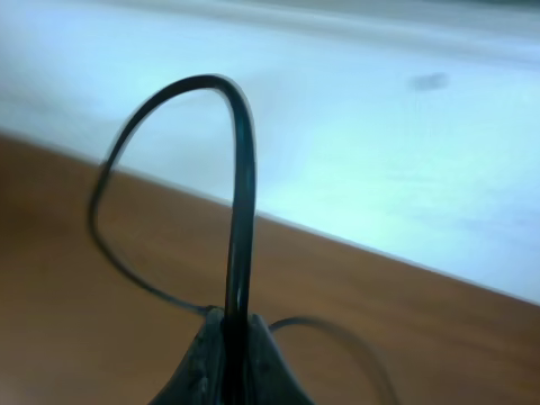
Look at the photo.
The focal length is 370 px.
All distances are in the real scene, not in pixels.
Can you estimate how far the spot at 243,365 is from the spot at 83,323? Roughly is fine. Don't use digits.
Five hundred eighty-four millimetres.

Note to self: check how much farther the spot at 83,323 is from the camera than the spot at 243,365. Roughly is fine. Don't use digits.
Four hundred eighty-two millimetres.

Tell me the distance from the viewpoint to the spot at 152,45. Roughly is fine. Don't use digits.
Four hundred seventy-four millimetres.

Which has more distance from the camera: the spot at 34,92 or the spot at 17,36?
The spot at 34,92.

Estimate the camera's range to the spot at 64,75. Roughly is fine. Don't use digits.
Five hundred eighty-three millimetres.

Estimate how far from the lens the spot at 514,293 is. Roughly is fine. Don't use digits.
Five hundred ninety-nine millimetres.

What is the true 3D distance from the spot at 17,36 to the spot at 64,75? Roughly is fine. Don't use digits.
Ninety millimetres.

